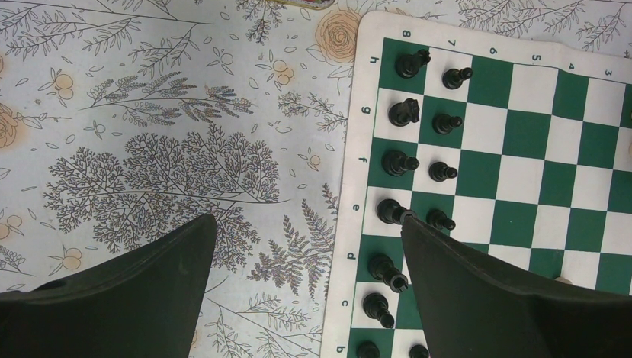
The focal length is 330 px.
From the lens, the spot at pixel 167,304 is about 0.098 m away.
The distance from the camera to the spot at pixel 281,151 comes out to 0.237 m.
Out of the spot at pixel 173,315 and the spot at pixel 168,25, the one further from the camera is the spot at pixel 168,25.
The vector from the spot at pixel 128,169 to the spot at pixel 281,151 has a length of 0.105 m.
Between the spot at pixel 389,317 and the spot at pixel 517,188, the one more in the foreground is the spot at pixel 389,317.
The spot at pixel 128,169 sits 0.221 m from the camera.
